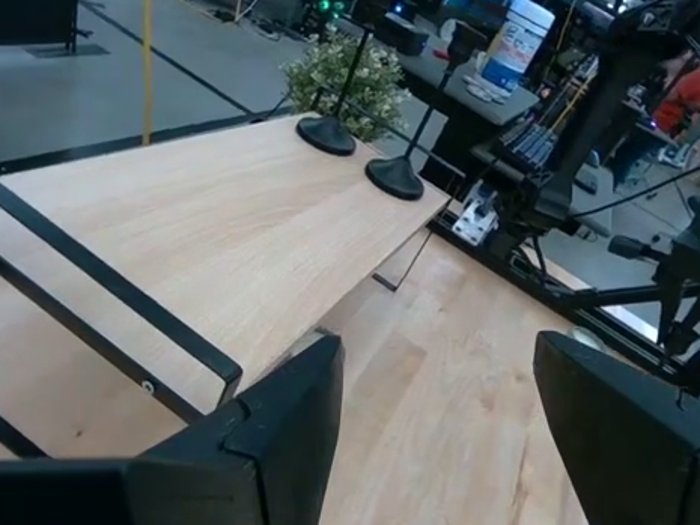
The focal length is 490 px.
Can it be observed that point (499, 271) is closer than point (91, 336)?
No

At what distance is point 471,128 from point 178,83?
7.575 ft

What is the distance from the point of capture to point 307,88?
0.664m

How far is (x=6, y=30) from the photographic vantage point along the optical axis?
7.628 feet

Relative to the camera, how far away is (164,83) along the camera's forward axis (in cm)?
278.5

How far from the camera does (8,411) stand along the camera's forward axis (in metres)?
0.345

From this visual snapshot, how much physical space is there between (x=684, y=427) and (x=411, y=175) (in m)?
0.469

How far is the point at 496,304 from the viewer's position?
69.7 cm

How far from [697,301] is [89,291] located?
1.720ft

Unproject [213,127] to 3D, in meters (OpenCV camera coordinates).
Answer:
(-0.714, -0.714, 2.633)

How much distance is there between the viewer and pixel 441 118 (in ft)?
3.557

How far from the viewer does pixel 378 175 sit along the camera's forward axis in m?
0.497

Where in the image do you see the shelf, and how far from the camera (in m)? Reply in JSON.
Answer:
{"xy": [206, 215], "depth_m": 0.350}

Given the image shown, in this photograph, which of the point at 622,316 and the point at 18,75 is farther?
the point at 18,75

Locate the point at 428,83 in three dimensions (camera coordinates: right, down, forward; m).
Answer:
(0.168, -0.380, 1.024)

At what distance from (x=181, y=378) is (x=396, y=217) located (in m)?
0.273

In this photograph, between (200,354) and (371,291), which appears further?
(371,291)

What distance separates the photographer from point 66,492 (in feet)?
0.123
